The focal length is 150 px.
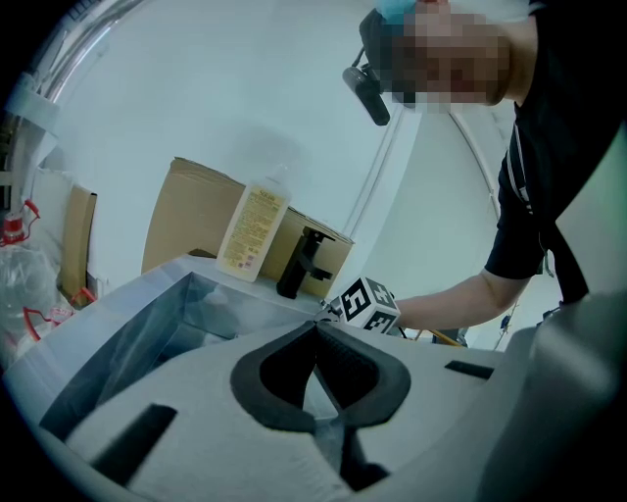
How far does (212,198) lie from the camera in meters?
0.347

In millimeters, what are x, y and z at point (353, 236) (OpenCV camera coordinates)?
(133, -45, 489)

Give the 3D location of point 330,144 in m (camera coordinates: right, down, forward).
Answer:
(0.056, -0.351, 0.430)

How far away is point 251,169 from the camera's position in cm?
38.3

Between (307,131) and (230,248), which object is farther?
(307,131)

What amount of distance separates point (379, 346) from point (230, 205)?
43.3 cm

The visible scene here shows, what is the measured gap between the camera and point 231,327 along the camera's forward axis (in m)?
0.281

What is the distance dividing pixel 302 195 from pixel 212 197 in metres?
0.261

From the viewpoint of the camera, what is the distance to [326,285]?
0.475m

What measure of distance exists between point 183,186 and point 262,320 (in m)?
0.418

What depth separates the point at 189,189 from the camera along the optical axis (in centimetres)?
32.4

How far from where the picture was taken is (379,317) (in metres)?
0.186

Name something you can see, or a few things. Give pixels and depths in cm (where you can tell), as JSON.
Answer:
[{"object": "black faucet", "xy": [300, 262]}, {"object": "cardboard box", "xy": [186, 216], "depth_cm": 33.5}, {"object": "soap bottle", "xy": [254, 230], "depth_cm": 29.0}]

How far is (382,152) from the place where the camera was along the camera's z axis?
1.559ft

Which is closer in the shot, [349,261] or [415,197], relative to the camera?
[349,261]

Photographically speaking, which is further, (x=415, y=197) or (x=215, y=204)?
(x=415, y=197)

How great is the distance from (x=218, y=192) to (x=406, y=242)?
2.954 feet

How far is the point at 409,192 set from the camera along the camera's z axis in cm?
72.5
